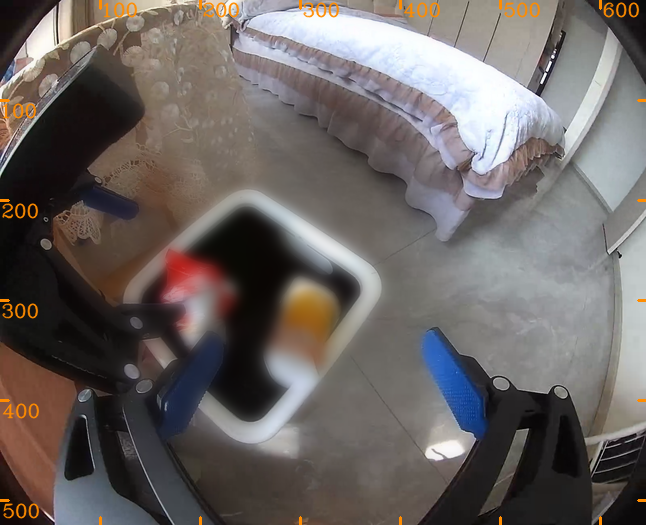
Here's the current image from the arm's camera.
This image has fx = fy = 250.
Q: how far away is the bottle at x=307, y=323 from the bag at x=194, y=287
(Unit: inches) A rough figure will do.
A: 4 inches
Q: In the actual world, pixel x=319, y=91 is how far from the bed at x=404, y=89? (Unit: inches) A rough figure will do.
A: 17 inches
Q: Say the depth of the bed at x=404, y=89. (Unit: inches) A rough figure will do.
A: 19 inches
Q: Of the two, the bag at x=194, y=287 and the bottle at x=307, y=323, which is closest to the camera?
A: the bag
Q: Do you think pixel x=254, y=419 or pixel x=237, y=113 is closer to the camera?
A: pixel x=254, y=419
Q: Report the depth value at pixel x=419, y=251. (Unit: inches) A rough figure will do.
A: 25 inches
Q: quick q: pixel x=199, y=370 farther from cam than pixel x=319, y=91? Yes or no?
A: no
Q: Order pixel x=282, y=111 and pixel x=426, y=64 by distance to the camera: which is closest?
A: pixel x=426, y=64
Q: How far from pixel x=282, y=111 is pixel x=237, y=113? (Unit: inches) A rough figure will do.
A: 29 inches
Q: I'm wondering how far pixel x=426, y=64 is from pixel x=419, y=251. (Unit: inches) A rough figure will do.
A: 19 inches
